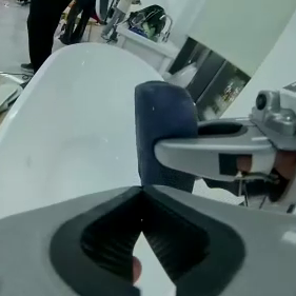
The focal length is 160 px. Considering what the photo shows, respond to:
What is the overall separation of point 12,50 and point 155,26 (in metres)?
1.823

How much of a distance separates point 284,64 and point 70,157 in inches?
40.80

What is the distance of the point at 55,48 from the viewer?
185.6 cm

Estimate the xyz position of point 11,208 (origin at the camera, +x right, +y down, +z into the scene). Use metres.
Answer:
(-0.495, 0.252, 0.481)

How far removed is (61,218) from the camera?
0.068 meters

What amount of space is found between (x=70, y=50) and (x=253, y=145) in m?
0.956

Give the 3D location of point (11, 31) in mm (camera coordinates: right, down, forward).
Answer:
(-2189, -1712, 1564)

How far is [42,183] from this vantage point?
71.8 cm

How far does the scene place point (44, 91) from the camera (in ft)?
1.929

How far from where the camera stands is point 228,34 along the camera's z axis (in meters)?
0.807

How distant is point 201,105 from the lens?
1.237 metres

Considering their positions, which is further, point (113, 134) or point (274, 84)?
point (113, 134)

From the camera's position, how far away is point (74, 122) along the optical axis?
3.031ft

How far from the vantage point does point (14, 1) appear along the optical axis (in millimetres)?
2269

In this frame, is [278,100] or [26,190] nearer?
[278,100]

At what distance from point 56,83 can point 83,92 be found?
0.217 metres

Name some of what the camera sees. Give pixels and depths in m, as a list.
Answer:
- cloth [164,128]: 0.146 m
- tub [59,135]: 0.863 m
